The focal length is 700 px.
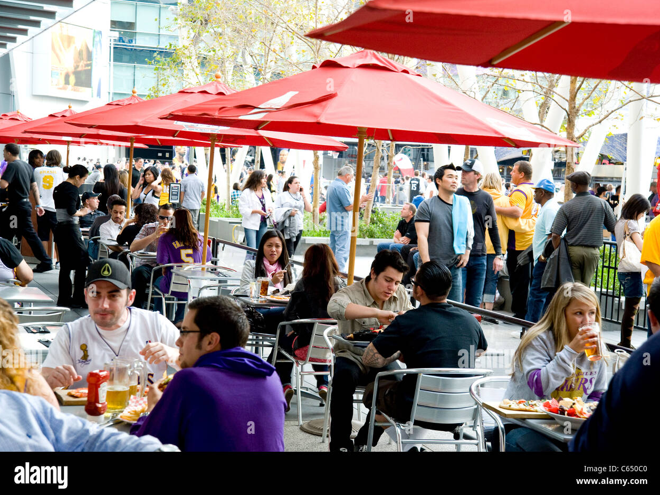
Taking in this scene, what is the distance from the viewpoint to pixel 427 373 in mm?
4457

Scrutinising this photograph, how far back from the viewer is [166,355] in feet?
12.1

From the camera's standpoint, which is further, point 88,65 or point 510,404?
point 88,65

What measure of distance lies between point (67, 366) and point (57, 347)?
1.10ft

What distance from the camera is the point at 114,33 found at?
46.3 meters

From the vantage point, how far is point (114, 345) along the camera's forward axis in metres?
3.85

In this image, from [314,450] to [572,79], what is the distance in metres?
8.39

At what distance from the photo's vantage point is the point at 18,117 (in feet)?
47.8

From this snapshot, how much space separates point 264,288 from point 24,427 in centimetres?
501

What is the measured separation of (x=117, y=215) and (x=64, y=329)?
7320 millimetres

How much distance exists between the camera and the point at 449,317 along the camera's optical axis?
4.53 metres

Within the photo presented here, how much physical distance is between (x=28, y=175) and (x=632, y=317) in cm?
1001

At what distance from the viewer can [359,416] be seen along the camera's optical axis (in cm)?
596

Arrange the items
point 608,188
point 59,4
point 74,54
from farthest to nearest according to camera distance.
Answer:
point 74,54
point 608,188
point 59,4

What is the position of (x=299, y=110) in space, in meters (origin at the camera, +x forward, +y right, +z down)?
(4.99, -0.21, -0.97)

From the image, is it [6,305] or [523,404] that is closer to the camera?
[6,305]

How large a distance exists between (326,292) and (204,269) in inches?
96.2

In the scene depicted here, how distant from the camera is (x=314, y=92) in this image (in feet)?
17.2

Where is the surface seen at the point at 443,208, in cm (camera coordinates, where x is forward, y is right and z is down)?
(824, 133, -46)

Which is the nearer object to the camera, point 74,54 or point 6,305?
point 6,305

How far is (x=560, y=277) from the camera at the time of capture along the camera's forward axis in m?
8.61

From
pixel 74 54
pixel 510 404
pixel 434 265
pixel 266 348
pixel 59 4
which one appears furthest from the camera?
pixel 74 54

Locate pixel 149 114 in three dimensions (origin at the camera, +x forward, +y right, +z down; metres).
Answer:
(8.28, -2.13, -1.57)
